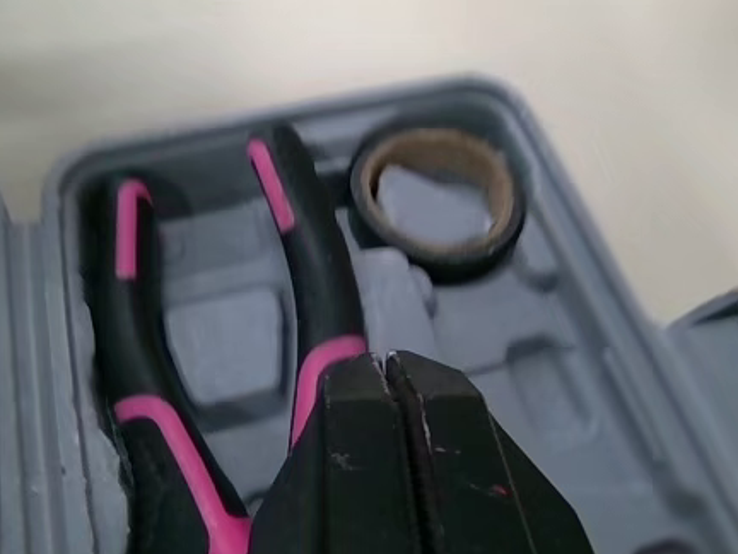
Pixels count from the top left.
* **nearer to lens (the point at (677,476) / the point at (402,214)):** The point at (677,476).
* **deeper object, the point at (544,226) vs the point at (535,506):** The point at (544,226).
* **depth of the point at (17,265):** 5.4 inches.
* **distance from camera to the point at (643,416):** 5.3 inches.
* **estimated depth of the point at (272,231):** 6.4 inches.
